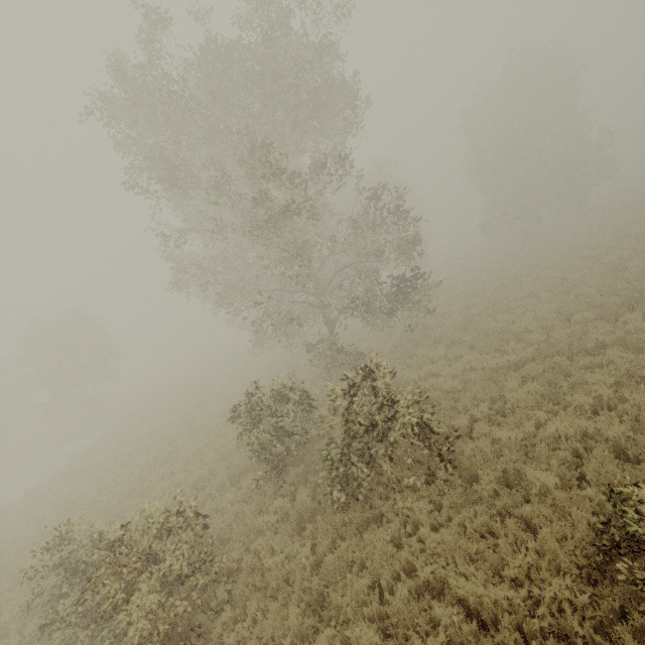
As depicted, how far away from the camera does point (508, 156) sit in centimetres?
3291

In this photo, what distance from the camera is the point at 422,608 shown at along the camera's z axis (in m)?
5.00

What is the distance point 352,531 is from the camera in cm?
665

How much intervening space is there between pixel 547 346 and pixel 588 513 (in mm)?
7051

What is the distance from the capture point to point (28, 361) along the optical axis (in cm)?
3328

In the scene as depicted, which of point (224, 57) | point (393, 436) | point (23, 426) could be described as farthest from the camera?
point (23, 426)

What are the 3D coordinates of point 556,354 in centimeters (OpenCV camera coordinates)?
(745, 101, 1025)

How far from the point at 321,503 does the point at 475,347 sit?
9.26 m

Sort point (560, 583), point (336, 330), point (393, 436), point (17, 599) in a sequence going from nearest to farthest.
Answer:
point (560, 583) < point (393, 436) < point (17, 599) < point (336, 330)

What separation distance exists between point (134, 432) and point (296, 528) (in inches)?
729

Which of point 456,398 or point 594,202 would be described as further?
point 594,202

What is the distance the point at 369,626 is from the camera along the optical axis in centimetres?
493

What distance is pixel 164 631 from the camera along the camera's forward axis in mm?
5430

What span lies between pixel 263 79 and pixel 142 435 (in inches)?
798

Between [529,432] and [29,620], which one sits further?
[29,620]

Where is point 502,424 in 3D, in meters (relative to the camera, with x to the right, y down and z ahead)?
(4.46, 2.54, 8.00)

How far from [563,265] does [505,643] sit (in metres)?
20.1

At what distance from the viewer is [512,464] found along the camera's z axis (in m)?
6.38

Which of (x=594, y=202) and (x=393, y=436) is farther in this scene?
(x=594, y=202)

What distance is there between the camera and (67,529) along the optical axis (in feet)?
25.6

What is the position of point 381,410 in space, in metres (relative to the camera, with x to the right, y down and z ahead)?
(1.31, 1.96, 7.17)

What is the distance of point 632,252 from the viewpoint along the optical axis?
55.4 ft
